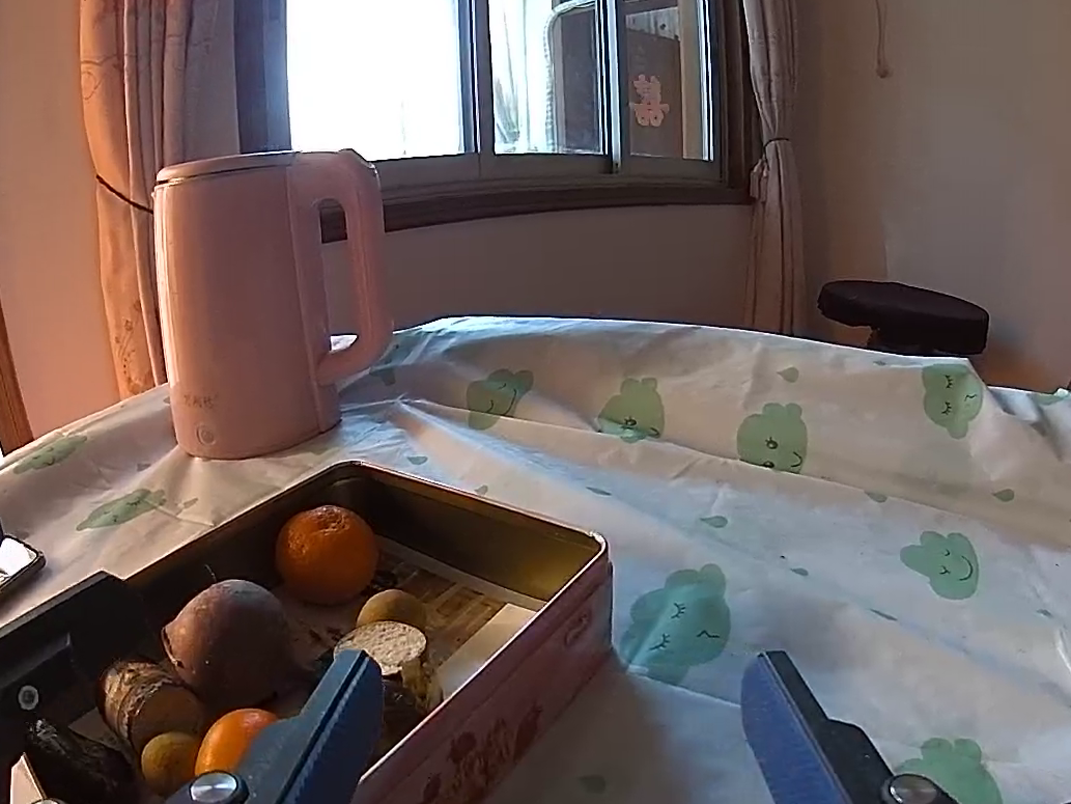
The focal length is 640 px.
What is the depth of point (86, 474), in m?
0.39
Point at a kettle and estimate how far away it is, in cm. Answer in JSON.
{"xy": [254, 369], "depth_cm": 40.5}
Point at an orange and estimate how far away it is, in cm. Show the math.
Position in the image: (323, 547)
Edge pixels: (327, 505), (327, 604)
Apparent size = 604 - 505 = 99 px
Real size ~ 4.3 cm
Distance = focal length * real size / apparent size = 640 * 4.3 / 99 = 27.8 cm
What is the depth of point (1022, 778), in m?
0.16
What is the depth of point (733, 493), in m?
0.35
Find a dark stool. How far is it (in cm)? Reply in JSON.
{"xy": [917, 322], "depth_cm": 169.7}
